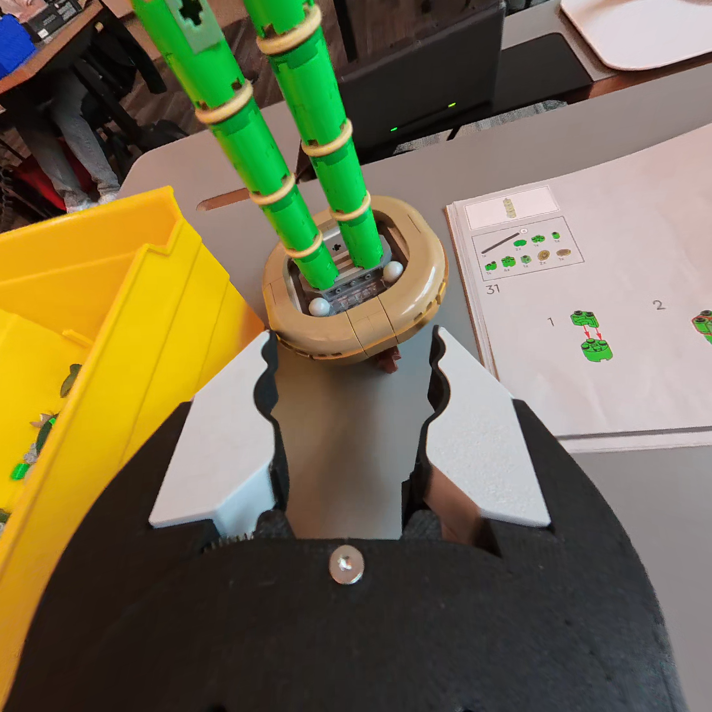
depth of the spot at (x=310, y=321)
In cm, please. 14.2
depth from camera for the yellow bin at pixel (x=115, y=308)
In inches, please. 4.2
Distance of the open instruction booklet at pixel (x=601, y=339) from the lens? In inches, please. 6.0
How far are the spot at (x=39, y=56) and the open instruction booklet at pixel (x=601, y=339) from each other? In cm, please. 211.9
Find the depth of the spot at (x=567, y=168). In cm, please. 20.4
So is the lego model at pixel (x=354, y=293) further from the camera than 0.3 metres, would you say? No.
